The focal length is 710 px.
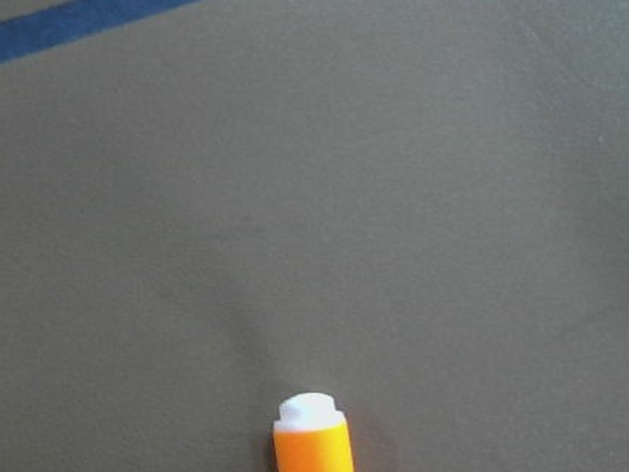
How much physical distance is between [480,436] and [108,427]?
85 mm

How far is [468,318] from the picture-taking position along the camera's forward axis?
17.4 cm

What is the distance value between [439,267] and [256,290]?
0.045m

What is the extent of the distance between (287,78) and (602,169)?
84 millimetres

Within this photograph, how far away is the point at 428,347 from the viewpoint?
0.171 m

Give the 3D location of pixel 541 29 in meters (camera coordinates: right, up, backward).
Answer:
(0.060, 0.055, -0.189)

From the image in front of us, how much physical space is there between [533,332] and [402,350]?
0.109 ft

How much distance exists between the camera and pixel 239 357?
164 mm

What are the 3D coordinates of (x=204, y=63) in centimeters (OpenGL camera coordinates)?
(-2.7, 4.3, -17.2)

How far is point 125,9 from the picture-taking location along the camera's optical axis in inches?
6.73

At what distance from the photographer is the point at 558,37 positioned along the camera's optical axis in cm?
18.9

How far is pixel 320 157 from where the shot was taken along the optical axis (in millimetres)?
174

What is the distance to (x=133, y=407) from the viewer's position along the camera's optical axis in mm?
158

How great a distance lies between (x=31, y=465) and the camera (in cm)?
15.3

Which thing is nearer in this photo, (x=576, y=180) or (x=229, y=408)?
(x=229, y=408)

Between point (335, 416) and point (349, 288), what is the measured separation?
0.030 metres

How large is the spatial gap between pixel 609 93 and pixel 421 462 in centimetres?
10.7

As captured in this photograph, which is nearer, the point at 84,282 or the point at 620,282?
the point at 84,282

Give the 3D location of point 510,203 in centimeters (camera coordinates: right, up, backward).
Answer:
(4.9, 0.8, -18.0)

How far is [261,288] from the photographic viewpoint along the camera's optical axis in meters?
0.167
